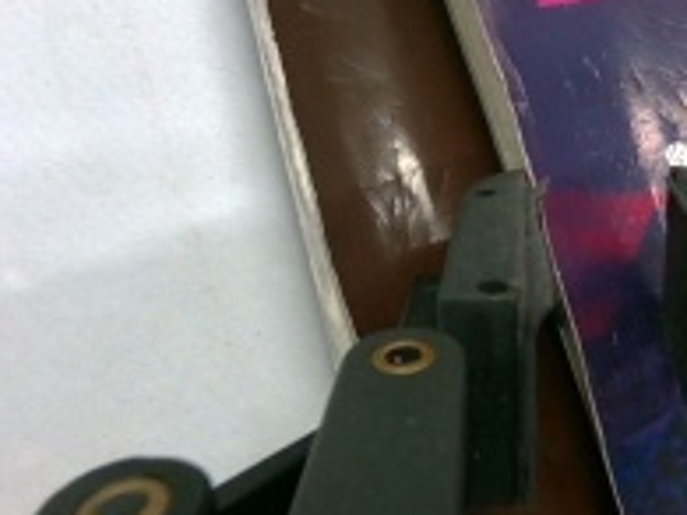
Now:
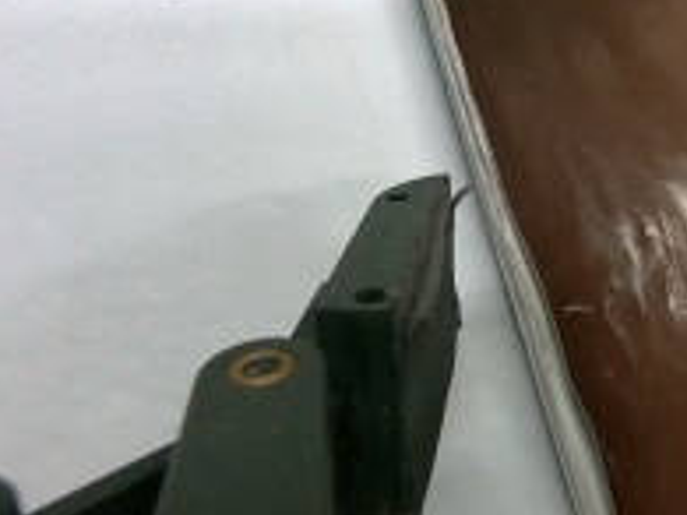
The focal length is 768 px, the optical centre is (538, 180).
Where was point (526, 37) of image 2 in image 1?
[375, 18]
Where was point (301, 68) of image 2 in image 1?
[67, 74]
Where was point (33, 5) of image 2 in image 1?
out of view
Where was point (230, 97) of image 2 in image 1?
out of view
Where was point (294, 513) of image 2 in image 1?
on the gripper
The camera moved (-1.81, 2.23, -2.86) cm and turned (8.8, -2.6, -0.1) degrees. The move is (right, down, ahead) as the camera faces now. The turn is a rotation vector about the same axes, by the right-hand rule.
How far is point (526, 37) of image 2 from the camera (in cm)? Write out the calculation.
Match in image 1: (375, 18)
Lens distortion: small
With the camera's turn undone = (375, 18) rotated by (-8.8, 2.6, 0.1) degrees = (414, 139)
Disparity in x = 414 - 526 = -112 px
Pixels from centre = 414 - 538 = -124 px
Depth = (focal length * move right - pixels from centre * move ahead) / disparity = (768 * (-1.81) - (-124) * (-2.86)) / (-112) = (-1390.08 - 354.64) / (-112) = -1744.72 / (-112) = 15.6 cm
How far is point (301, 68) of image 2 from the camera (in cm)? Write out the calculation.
Match in image 1: (67, 74)
Lens distortion: small
With the camera's turn undone = (67, 74) rotated by (-8.8, 2.6, 0.1) degrees = (118, 193)
Disparity in x = 118 - 301 = -183 px
Pixels from centre = 118 - 538 = -420 px
Depth = (focal length * move right - pixels from centre * move ahead) / disparity = (768 * (-1.81) - (-420) * (-2.86)) / (-183) = (-1390.08 - 1201.2) / (-183) = -2591.28 / (-183) = 14.2 cm
